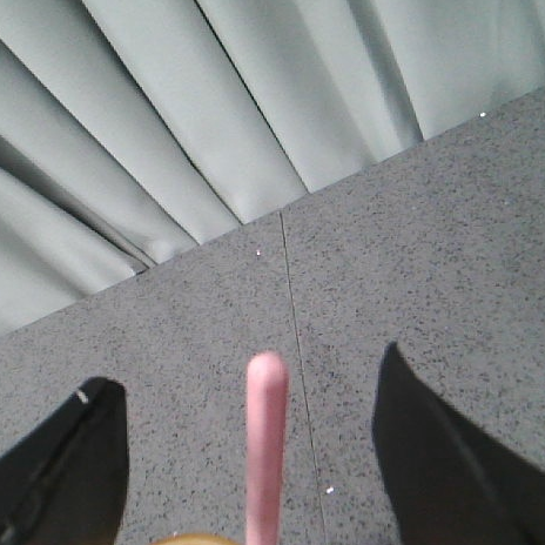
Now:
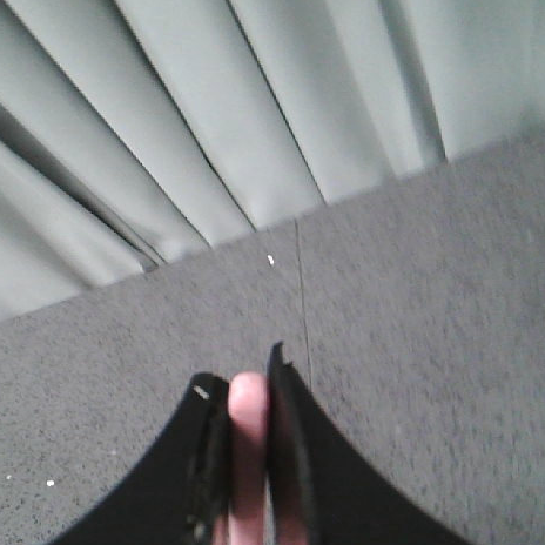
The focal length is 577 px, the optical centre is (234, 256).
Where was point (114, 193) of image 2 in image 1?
[100, 198]
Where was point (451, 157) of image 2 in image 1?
[428, 137]
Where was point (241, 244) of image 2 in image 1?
[228, 239]
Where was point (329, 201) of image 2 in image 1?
[311, 189]
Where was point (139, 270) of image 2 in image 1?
[130, 274]
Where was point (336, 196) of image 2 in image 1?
[318, 184]
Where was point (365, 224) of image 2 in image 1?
[348, 209]
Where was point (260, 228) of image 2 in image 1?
[245, 221]
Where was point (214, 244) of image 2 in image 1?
[202, 241]
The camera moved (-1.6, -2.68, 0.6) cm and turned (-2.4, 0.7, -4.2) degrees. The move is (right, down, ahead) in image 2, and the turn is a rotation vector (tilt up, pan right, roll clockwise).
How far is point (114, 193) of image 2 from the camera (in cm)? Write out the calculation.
Same point in image 1: (100, 198)
Lens distortion: small
Without the rotation = (100, 198) rotated by (2.4, -0.7, 4.2) degrees = (97, 163)
Parallax in y = 163 - 193 = -30 px
Pixels from centre = 163 - 256 = -93 px
Depth = (focal length · move down - pixels from centre · move ahead) / parallax = (577 · (-2.68) - (-93) · 0.6) / (-30) = (-1546.36 - (-55.8)) / (-30) = -1490.56 / (-30) = 49.7 cm
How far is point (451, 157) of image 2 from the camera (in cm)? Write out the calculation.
Same point in image 1: (428, 137)
Lens distortion: small
Without the rotation = (428, 137) rotated by (2.4, -0.7, 4.2) degrees = (431, 127)
Parallax in y = 127 - 157 = -30 px
Pixels from centre = 127 - 256 = -129 px
Depth = (focal length · move down - pixels from centre · move ahead) / parallax = (577 · (-2.68) - (-129) · 0.6) / (-30) = (-1546.36 - (-77.4)) / (-30) = -1468.96 / (-30) = 49.0 cm
